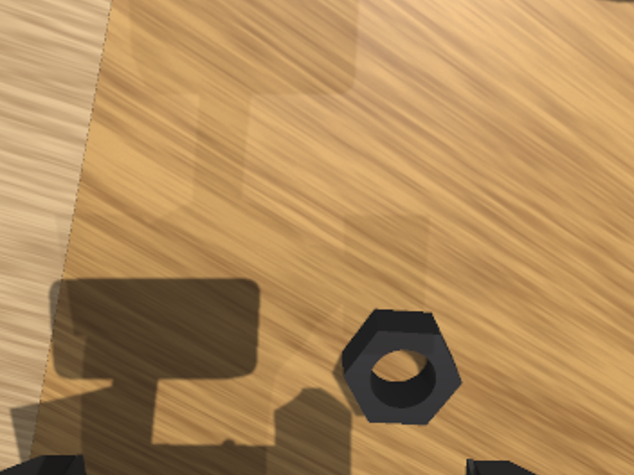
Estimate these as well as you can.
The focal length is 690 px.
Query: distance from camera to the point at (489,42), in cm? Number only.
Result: 23.7
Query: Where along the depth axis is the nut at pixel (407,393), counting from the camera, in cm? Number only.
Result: 26.5
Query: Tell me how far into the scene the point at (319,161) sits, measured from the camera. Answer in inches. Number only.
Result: 9.8
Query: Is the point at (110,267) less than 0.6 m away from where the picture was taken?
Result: Yes.
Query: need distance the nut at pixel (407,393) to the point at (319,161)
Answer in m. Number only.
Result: 0.095
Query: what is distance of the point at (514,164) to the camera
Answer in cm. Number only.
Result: 24.9
